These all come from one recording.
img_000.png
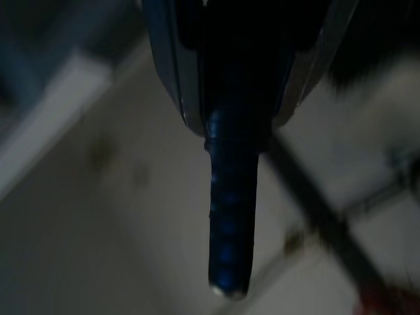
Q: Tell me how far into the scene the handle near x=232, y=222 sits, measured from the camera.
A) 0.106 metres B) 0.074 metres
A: B)
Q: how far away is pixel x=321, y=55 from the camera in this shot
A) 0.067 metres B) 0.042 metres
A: A)
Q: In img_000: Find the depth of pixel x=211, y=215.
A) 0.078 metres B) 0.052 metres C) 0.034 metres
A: A)
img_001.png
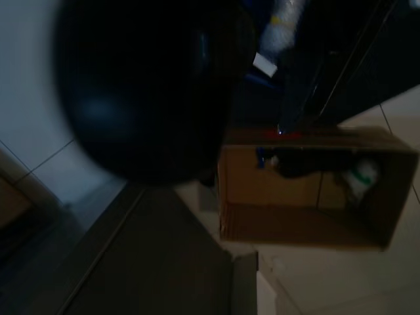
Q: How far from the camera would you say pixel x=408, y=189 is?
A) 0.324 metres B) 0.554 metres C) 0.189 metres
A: B)
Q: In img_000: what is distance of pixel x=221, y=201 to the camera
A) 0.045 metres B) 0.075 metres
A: B)
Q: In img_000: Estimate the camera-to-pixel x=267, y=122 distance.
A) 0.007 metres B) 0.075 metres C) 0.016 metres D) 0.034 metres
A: B)
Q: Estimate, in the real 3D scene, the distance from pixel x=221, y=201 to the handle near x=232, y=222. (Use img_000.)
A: 0.007 metres
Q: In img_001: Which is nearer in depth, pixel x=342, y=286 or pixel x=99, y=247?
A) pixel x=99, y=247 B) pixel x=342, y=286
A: A)
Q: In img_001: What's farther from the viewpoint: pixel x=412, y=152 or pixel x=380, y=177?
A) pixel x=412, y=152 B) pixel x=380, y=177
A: B)
